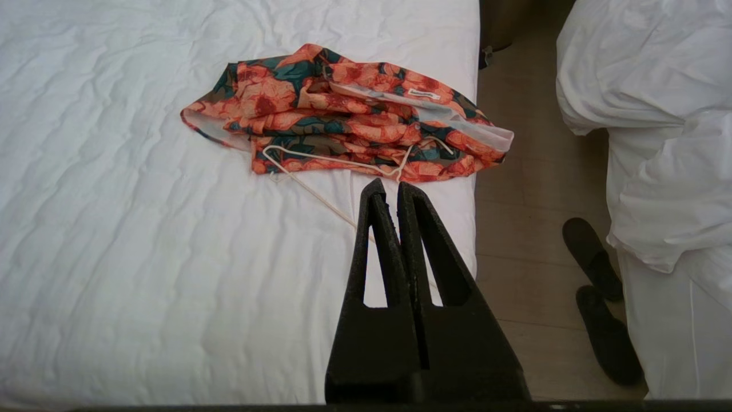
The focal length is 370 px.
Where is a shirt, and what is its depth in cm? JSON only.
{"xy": [349, 114], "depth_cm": 62.5}
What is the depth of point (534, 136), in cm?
141.4
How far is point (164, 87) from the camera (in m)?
0.707
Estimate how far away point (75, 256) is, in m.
0.548
